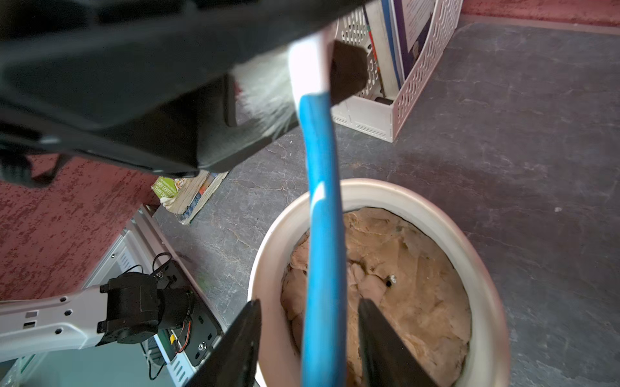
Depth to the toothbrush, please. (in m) 0.056 meters
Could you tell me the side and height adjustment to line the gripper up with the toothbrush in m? Right 0.000 meters, up 0.060 meters
